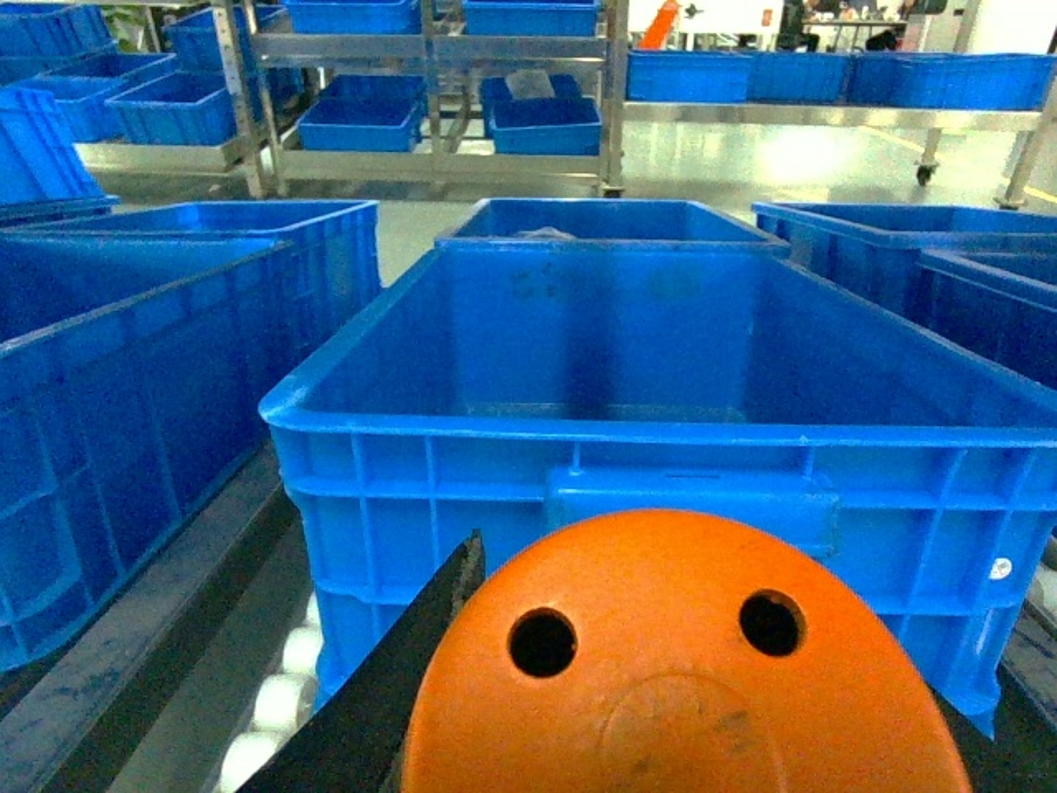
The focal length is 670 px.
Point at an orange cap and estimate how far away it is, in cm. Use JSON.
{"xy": [677, 663], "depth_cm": 6.4}
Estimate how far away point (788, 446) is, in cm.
23.5
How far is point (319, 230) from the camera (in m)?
0.800
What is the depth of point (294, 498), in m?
0.255
